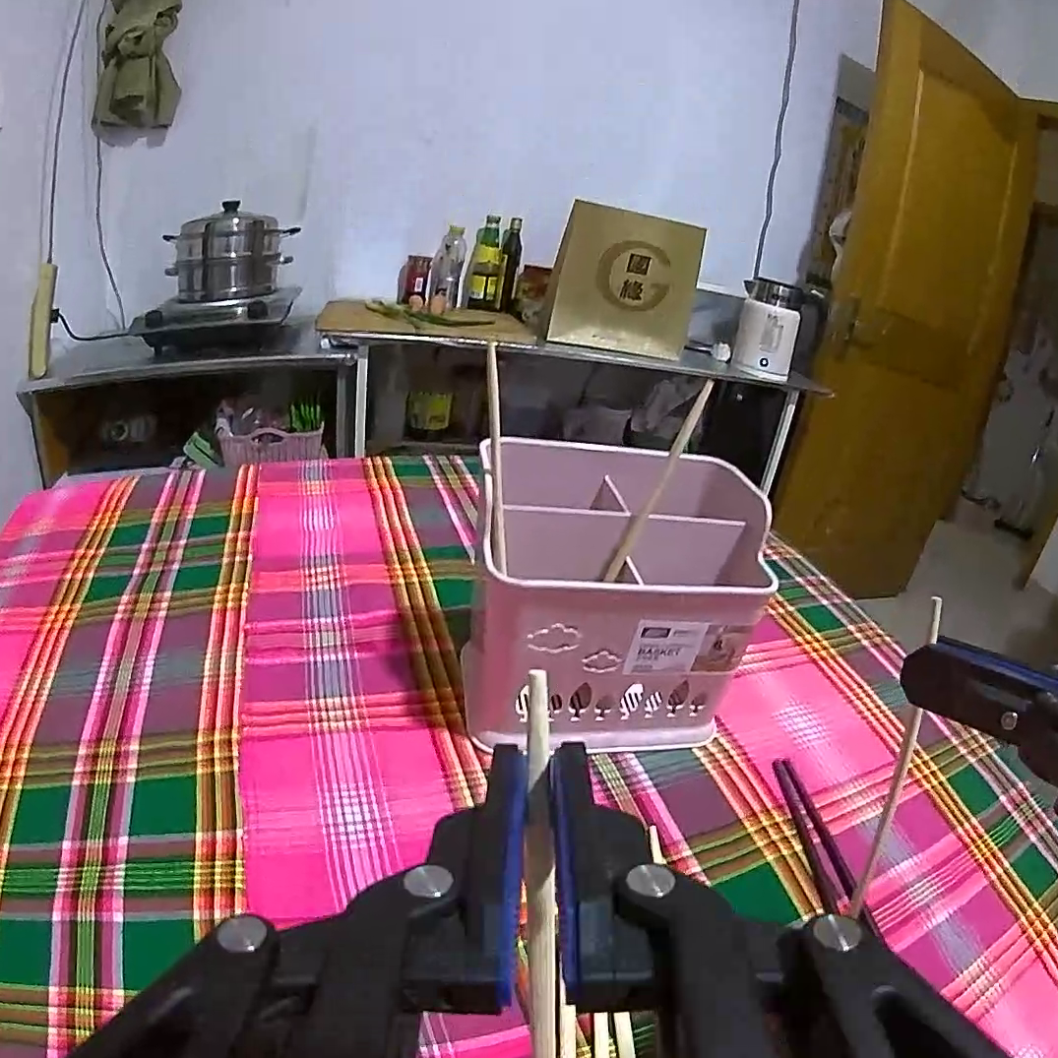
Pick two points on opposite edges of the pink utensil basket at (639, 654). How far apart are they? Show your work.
Actual size ≈ 16.9 cm
Opposite edges: (607, 750), (634, 449)
Apparent size = √((634 - 607)² + (750 - 449)²) = 302 px
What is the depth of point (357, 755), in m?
0.299
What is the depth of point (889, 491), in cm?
167.7
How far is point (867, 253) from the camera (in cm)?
118.0
